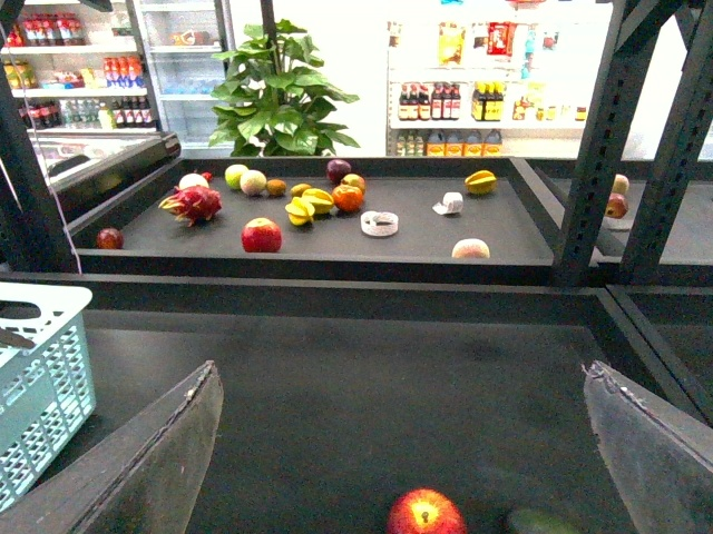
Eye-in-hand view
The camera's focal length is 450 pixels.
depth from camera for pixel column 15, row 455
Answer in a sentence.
Pixel column 15, row 455 sits about 52.6 cm away.
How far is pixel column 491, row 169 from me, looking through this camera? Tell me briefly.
About 155.2 cm.
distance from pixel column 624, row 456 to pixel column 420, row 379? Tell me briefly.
64.7 cm
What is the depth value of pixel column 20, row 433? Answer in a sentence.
I'd estimate 52.5 cm.
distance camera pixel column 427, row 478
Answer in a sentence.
It's 56.6 cm away.
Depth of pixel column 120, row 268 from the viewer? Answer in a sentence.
Pixel column 120, row 268 sits about 98.8 cm away.
